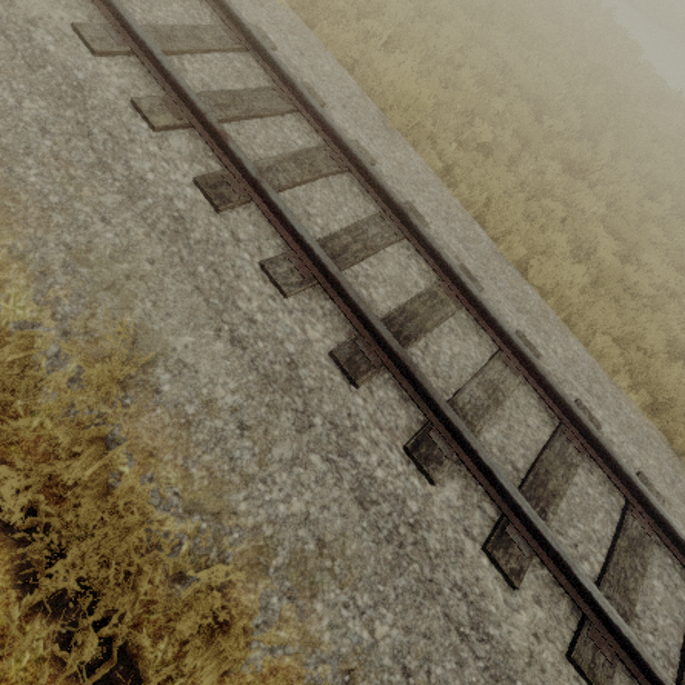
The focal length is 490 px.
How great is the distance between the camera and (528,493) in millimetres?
4547

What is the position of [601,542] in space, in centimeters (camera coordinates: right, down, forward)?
(239, 187, 481)

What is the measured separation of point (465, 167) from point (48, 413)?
23.4 feet

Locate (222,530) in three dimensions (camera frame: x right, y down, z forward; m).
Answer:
(-0.82, 1.27, 3.26)

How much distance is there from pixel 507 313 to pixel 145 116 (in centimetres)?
439

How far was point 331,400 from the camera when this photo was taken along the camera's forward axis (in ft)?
13.1

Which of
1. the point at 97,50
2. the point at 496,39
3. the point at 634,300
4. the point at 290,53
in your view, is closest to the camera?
the point at 97,50

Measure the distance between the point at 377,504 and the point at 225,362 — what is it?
1614 millimetres

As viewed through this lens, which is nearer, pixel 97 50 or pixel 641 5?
pixel 97 50

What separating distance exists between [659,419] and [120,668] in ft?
25.0

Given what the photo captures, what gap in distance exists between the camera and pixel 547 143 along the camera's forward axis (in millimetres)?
10467

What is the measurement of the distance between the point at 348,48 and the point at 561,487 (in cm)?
718

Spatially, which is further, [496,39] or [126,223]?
[496,39]

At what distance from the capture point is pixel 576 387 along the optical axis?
595cm

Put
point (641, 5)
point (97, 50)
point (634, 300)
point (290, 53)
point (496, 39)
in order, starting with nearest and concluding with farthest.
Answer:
point (97, 50), point (290, 53), point (634, 300), point (496, 39), point (641, 5)

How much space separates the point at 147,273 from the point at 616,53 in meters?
19.7

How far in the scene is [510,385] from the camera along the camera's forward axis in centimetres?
519

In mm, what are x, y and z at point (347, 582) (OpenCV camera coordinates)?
(18, 1677, 3449)

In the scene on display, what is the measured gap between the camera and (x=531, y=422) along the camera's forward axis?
516cm

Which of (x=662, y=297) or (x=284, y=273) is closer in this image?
(x=284, y=273)

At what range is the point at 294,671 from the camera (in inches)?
124

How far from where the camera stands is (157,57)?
4.59 metres

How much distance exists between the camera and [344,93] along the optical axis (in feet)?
22.6
